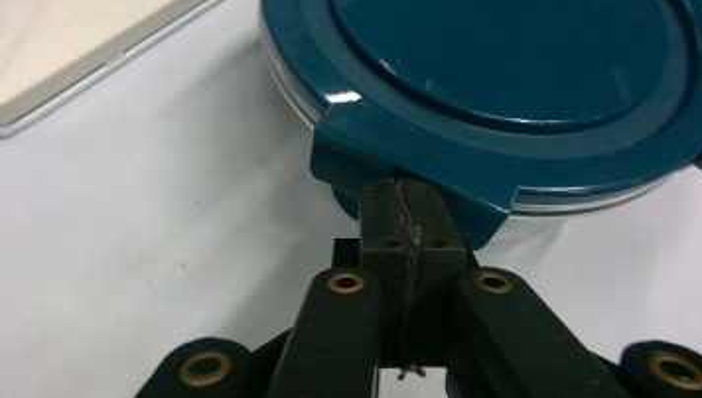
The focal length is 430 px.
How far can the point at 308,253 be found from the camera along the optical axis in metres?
0.161

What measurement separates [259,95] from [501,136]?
0.124 meters

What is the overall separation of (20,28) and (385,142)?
17.9 centimetres

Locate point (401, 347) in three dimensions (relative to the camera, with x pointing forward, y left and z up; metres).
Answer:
(0.080, -0.009, -0.028)

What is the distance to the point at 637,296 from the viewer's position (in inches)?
6.43

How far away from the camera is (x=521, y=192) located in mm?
96

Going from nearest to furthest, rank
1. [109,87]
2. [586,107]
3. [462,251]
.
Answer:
[462,251] → [586,107] → [109,87]

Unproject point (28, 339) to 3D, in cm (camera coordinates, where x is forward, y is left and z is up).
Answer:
(13.9, 10.5, -4.6)

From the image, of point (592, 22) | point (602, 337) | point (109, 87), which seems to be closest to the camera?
point (592, 22)

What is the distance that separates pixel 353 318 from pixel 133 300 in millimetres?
115

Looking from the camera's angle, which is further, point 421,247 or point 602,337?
point 602,337

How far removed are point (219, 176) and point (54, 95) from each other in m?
0.079

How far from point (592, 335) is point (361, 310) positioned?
0.129 metres

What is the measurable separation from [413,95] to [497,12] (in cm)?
4.8

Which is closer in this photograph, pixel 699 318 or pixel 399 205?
pixel 399 205

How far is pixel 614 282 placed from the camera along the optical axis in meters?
0.165

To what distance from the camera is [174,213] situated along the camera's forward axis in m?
0.164

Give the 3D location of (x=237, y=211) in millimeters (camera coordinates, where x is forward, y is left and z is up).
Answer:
(167, 44, -5)

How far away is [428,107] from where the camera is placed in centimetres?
10.7

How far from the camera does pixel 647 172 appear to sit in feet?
0.326

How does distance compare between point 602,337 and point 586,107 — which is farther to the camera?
point 602,337

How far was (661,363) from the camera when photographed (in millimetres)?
57

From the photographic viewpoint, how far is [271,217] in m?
0.167
